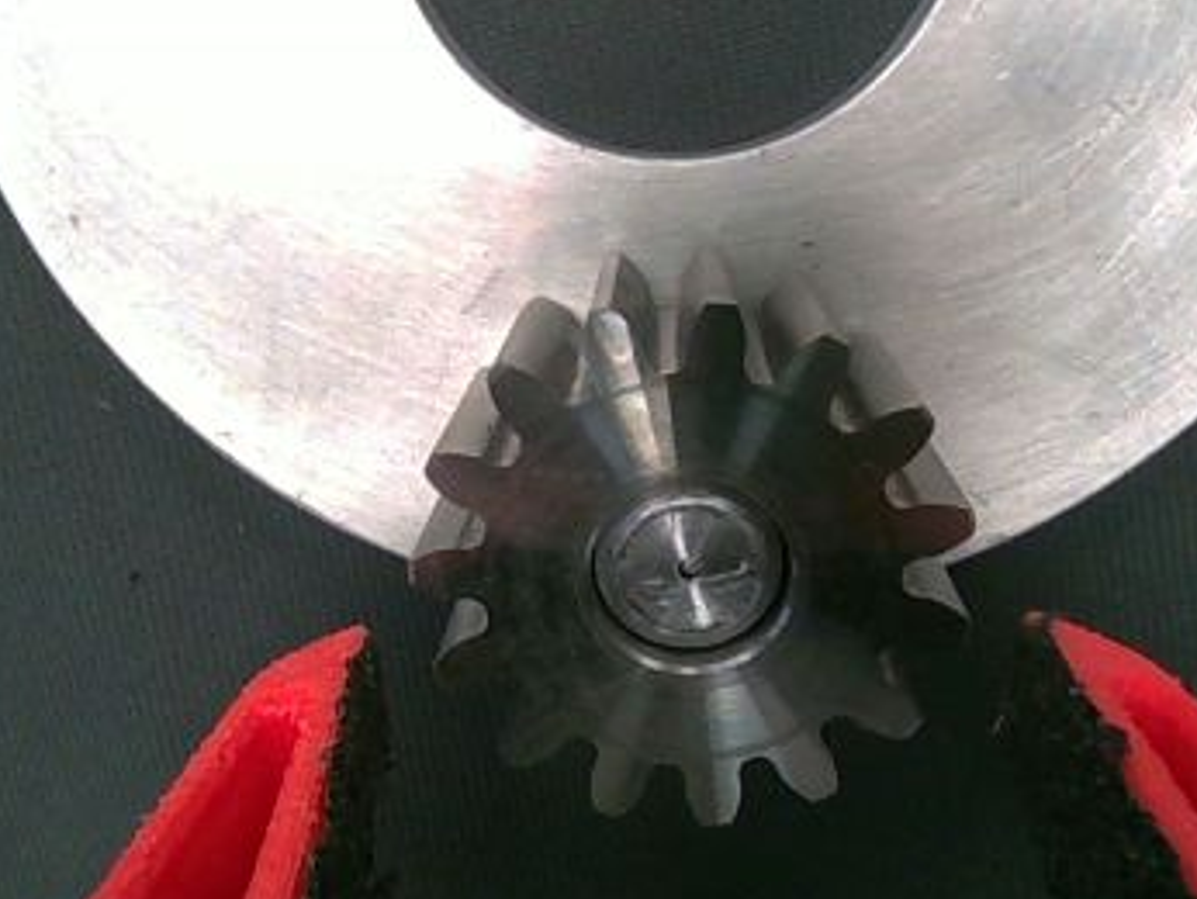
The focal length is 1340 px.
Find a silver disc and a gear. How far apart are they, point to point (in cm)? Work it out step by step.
Silver disc: pixel (1150, 102), depth ≈ 11.7 cm
Gear: pixel (697, 520), depth ≈ 9.5 cm
Difference across the image ≈ 5.4 cm
Depth difference = 11.7 - 9.5 = 2.2 cm
Total distance = sqrt(difference across the image^2 + depth difference^2) = sqrt(5.4^2 + 2.2^2) = 5.8 cm
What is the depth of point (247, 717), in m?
0.085
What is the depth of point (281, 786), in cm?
8.0
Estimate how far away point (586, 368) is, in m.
0.097
